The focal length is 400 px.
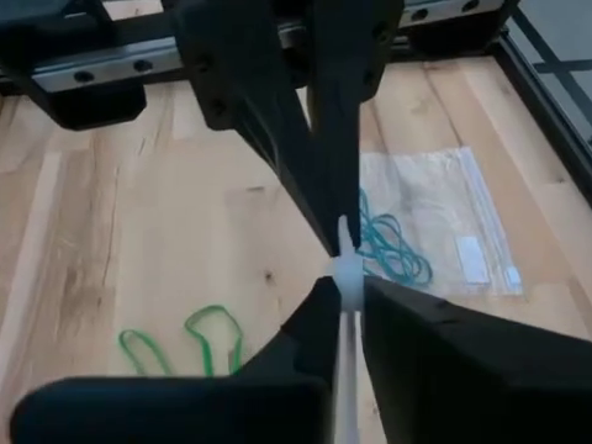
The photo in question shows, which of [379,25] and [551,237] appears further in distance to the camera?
[551,237]

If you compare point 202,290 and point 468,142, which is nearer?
point 202,290

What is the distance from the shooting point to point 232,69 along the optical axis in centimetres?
12.0

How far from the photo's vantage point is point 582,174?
392 millimetres

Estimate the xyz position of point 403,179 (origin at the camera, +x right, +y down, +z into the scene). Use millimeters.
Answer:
(109, -43, 401)

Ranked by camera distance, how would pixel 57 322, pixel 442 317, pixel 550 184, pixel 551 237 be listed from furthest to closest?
pixel 550 184, pixel 551 237, pixel 57 322, pixel 442 317

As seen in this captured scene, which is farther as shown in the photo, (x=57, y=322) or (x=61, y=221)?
(x=61, y=221)

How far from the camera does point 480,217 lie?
37.6 cm

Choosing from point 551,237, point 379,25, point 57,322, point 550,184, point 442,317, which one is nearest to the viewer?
point 442,317

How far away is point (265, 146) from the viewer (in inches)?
5.66

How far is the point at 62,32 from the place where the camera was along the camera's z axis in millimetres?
128

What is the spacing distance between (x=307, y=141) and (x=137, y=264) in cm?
27.6

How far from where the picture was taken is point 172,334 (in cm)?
31.7

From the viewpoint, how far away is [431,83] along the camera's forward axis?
1.578ft

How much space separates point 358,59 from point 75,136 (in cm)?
40.2

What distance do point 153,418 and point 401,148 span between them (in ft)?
1.370

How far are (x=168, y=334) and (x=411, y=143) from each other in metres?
0.304

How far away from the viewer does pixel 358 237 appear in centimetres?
11.8

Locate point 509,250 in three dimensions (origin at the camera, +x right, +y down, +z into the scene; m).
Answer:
(0.194, 0.026, 0.357)

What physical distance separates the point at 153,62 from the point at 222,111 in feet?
0.093

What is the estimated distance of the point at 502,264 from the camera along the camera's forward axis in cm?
34.9

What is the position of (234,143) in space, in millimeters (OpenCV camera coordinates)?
(-64, -83, 426)
